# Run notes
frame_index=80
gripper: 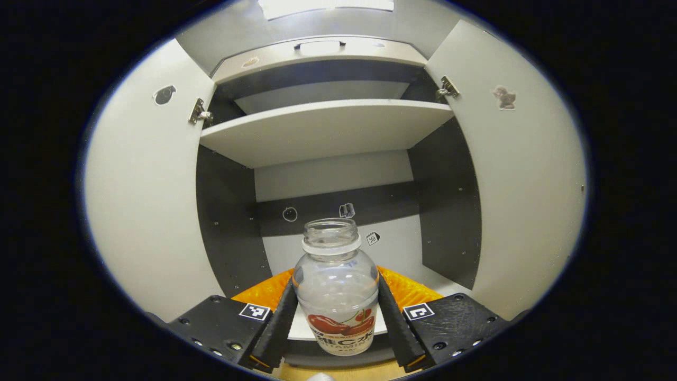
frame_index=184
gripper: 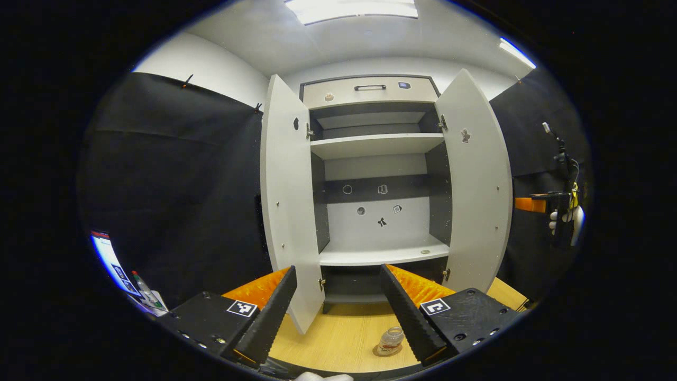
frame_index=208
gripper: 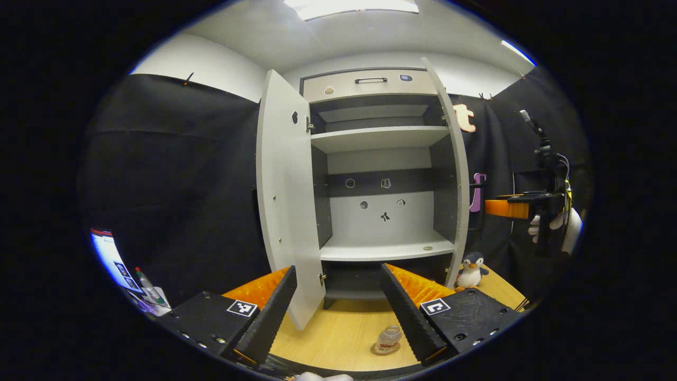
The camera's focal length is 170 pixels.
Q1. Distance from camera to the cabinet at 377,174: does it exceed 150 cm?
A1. Nope.

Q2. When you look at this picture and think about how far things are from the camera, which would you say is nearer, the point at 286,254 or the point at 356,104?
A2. The point at 286,254.

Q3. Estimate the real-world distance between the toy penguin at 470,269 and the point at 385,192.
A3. Approximately 57.8 cm.

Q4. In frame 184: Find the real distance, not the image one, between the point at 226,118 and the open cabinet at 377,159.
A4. Approximately 92.7 cm.

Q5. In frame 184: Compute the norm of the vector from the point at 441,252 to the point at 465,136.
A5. Approximately 42.5 cm.

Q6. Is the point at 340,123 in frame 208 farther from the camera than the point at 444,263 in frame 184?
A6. Yep.

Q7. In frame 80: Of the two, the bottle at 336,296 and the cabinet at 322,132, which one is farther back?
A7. The cabinet.

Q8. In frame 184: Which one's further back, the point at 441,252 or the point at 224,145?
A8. The point at 224,145.

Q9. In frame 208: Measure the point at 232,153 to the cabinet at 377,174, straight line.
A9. Approximately 83.1 cm.

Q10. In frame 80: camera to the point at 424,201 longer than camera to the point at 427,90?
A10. Yep.

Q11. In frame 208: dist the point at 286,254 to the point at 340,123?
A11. Approximately 65.1 cm.

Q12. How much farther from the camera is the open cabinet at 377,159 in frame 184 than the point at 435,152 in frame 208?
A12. 12.4 cm.

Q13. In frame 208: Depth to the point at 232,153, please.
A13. Approximately 84.3 cm.

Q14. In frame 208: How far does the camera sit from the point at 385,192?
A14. Approximately 74.0 cm.

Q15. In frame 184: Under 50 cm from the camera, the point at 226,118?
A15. Nope.

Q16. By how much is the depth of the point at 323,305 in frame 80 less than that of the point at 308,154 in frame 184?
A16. 41.9 cm.

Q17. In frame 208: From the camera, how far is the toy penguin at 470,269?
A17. Approximately 51.4 cm.

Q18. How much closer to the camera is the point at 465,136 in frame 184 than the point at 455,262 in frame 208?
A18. 7.5 cm.

